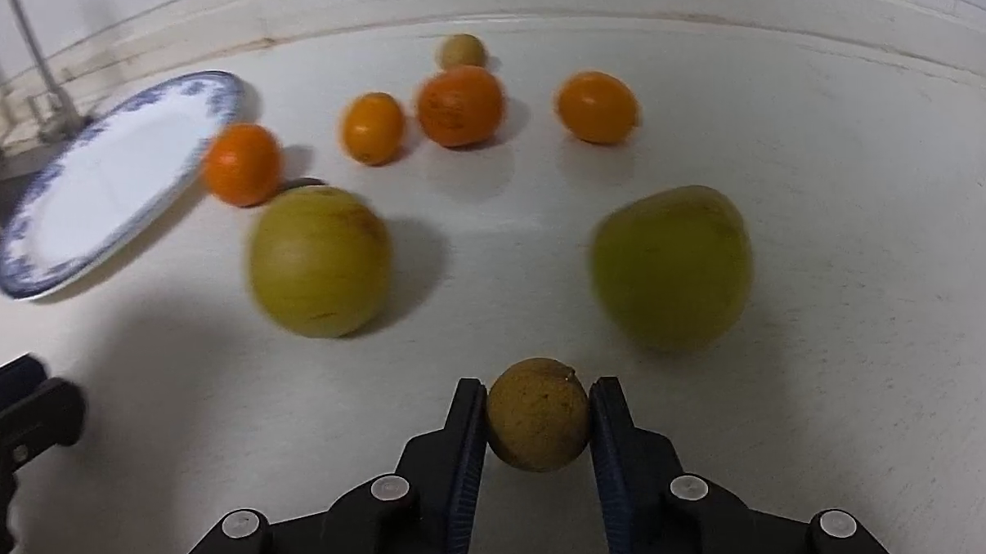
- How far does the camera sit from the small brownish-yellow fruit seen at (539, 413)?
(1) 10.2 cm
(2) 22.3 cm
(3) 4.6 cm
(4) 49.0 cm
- (1)
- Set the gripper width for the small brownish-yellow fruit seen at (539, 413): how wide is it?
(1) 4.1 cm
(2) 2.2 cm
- (2)
